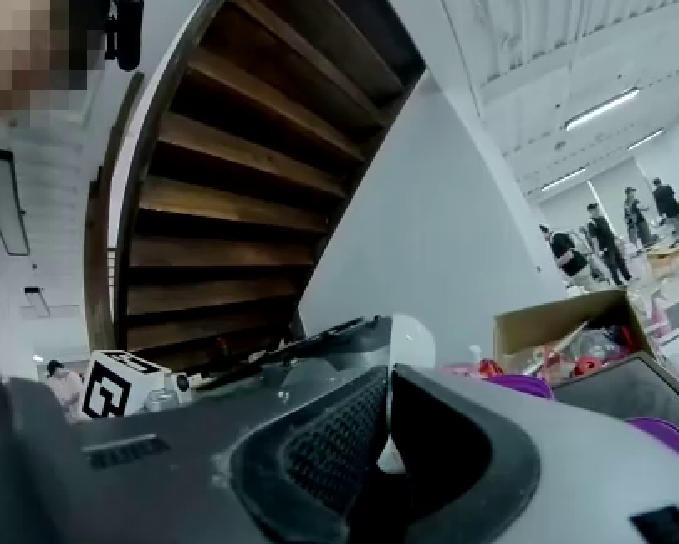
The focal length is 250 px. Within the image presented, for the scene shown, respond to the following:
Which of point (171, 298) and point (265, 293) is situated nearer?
point (171, 298)

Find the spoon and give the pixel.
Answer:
(410, 340)

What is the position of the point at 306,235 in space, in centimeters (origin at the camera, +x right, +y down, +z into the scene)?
(-23.1, -25.4, 177.2)

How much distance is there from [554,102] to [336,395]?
3554mm

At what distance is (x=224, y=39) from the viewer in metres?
0.724

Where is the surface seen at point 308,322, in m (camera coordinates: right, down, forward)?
(-0.252, 0.405, 2.066)

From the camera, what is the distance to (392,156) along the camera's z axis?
1566mm

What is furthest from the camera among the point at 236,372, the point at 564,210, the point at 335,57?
the point at 564,210

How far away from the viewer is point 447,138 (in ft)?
4.494

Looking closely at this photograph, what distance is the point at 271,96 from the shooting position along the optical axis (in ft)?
3.302

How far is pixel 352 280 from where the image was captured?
5.912 ft

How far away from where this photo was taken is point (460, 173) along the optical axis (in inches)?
52.94

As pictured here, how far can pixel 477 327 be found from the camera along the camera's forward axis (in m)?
1.352

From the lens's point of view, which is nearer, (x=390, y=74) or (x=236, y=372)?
(x=236, y=372)

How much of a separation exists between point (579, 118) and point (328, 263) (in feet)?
11.644

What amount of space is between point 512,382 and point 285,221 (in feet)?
4.708

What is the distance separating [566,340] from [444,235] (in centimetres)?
90.7

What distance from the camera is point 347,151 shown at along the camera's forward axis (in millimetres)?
1456
